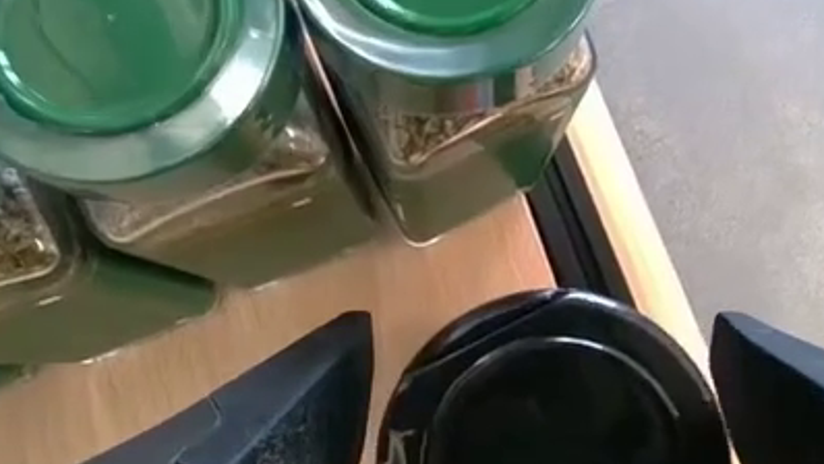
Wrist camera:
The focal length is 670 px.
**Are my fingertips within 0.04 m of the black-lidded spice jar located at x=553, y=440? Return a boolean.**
true

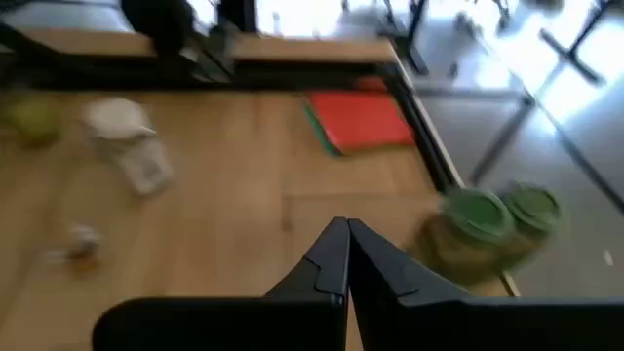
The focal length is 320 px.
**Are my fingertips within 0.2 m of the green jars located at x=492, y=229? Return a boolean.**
true

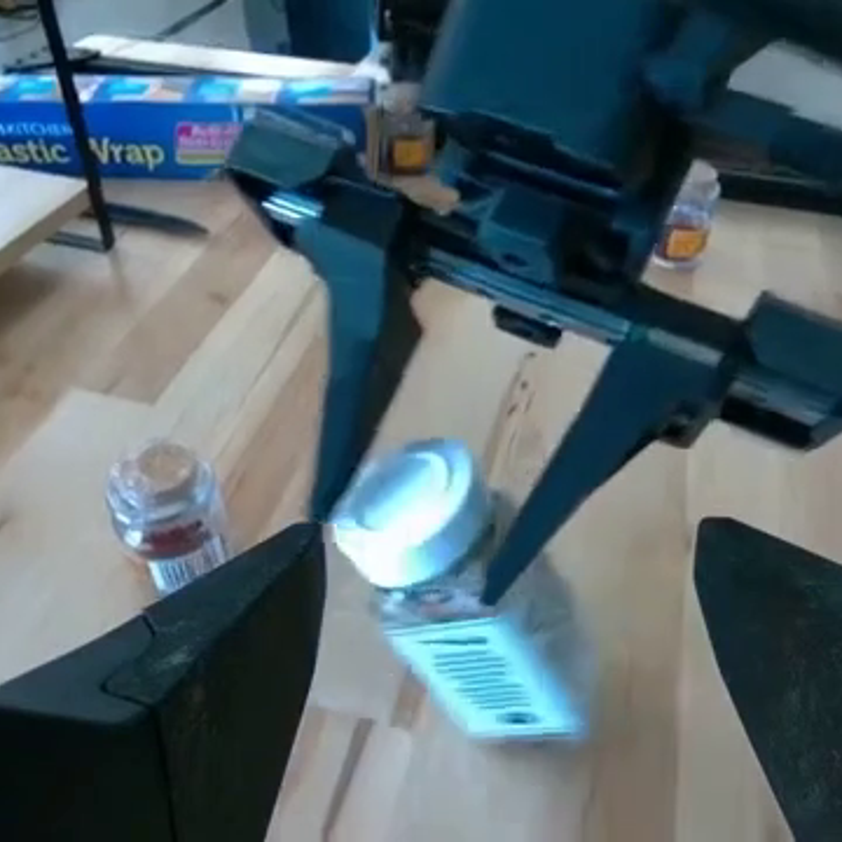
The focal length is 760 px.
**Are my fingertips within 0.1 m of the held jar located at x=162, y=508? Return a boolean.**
false

